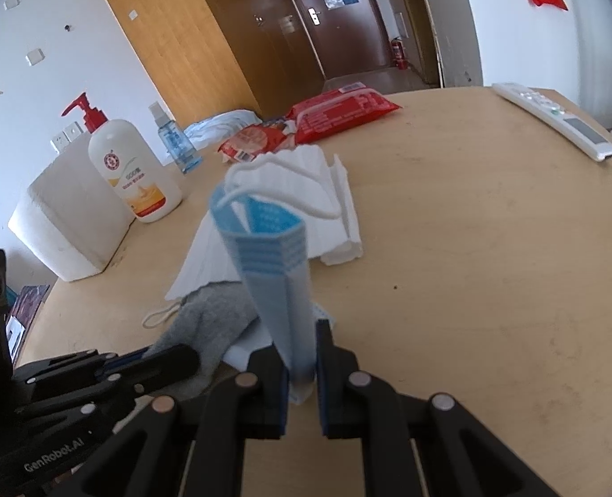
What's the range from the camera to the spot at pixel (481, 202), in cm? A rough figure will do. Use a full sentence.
As far as I can tell, the spot at pixel (481, 202) is 16 centimeters from the camera.
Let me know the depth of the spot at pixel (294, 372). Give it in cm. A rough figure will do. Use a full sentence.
The camera is separated from the spot at pixel (294, 372) by 9 centimeters.
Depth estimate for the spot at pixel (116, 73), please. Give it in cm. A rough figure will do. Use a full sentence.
As far as I can tell, the spot at pixel (116, 73) is 102 centimeters from the camera.
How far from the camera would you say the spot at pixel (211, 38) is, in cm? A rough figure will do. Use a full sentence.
The spot at pixel (211, 38) is at a depth of 110 centimeters.
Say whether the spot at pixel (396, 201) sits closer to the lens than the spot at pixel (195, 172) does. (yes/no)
yes
